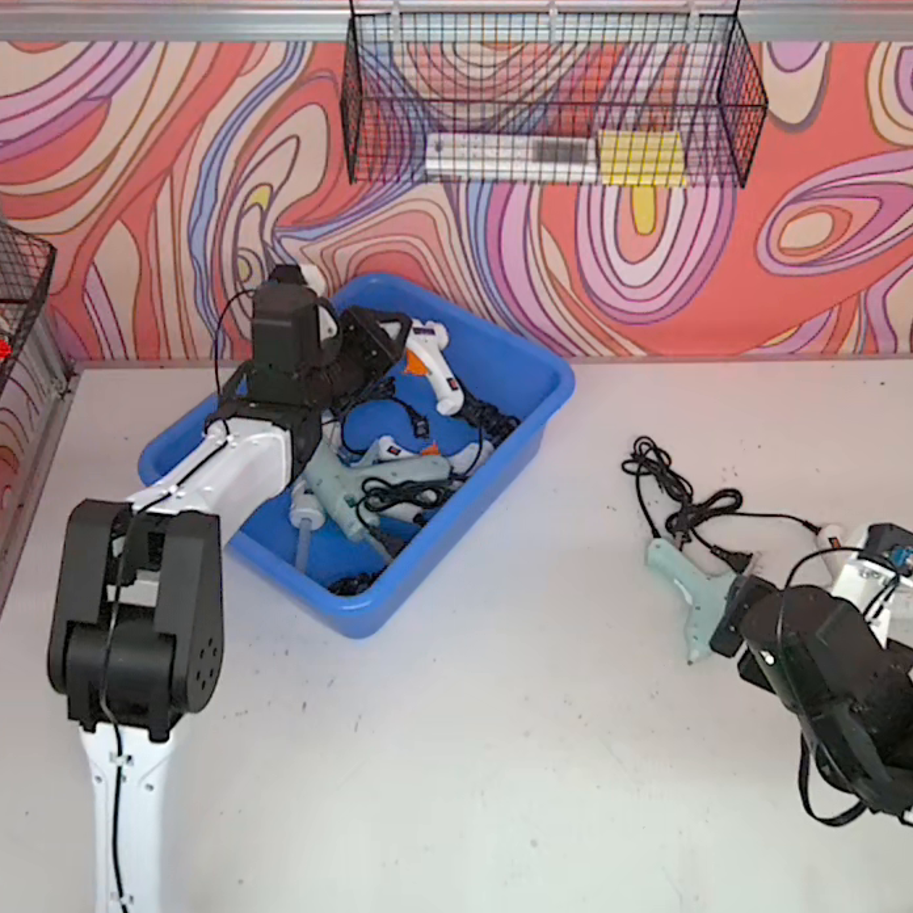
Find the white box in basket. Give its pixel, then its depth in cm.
(533, 158), 84.9 cm
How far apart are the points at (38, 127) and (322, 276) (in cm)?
34.0
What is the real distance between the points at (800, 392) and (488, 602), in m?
0.531
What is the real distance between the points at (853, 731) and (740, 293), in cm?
73.9
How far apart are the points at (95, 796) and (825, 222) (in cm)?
96.5
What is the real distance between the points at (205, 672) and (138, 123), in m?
0.660
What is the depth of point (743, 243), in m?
1.146
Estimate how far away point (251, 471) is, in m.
0.718
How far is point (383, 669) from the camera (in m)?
0.986
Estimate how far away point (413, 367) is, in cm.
100.2
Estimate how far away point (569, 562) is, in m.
1.037
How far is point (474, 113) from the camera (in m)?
1.027
